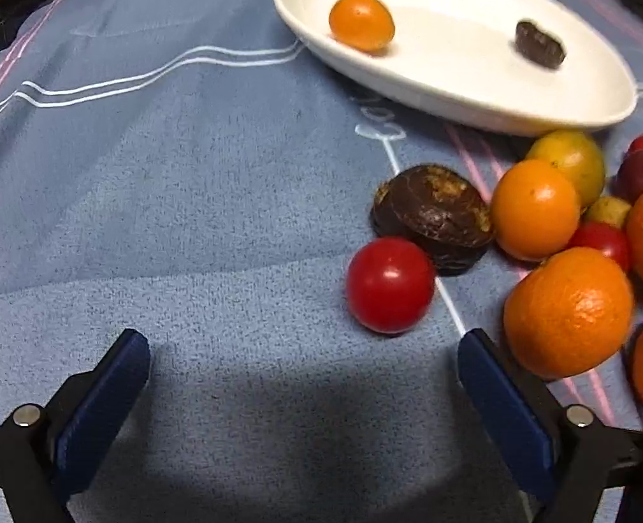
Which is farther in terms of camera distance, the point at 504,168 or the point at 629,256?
the point at 504,168

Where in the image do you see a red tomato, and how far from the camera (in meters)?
(390, 284), 0.112 meters

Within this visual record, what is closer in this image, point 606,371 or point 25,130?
point 606,371

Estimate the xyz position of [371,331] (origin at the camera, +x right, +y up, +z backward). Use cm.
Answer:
(1.7, -2.3, -12.9)

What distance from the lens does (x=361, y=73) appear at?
0.164 metres

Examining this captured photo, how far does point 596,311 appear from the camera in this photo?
0.093m

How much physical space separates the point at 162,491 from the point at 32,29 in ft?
1.326

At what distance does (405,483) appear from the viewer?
0.337 ft

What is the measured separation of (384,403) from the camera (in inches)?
4.59

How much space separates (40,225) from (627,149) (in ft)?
1.097

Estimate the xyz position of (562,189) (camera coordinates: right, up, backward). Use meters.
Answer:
(0.090, 0.025, -0.124)

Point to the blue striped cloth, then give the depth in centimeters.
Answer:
(85, 189), 15.3 centimeters

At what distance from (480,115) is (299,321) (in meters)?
0.113

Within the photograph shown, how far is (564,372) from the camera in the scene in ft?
0.333

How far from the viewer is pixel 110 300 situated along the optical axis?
0.418ft

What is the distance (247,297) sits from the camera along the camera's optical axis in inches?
5.25

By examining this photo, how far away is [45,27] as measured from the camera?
0.823 ft

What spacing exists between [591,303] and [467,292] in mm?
50

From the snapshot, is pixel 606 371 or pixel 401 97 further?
pixel 401 97
